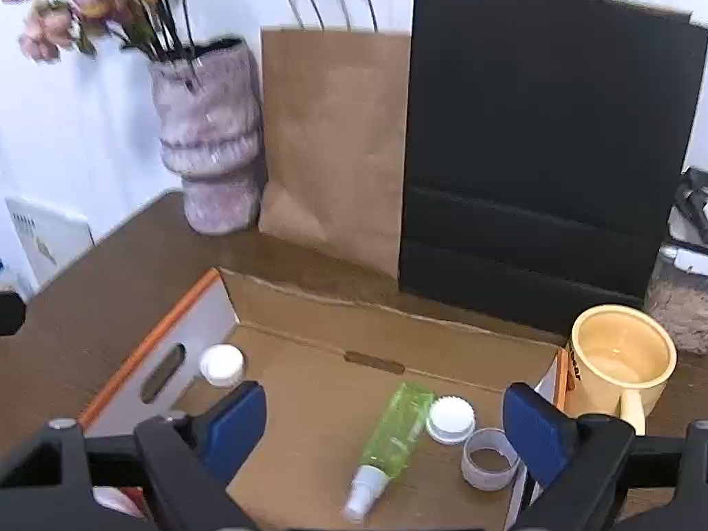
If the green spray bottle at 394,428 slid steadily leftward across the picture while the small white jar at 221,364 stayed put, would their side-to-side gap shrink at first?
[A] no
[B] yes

B

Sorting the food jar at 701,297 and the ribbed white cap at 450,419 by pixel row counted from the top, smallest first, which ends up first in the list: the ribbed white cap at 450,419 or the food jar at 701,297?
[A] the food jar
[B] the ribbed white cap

A

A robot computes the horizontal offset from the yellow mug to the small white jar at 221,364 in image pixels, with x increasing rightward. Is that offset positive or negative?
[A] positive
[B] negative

B

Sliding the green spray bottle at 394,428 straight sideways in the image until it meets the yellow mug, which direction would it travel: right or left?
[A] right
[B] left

A

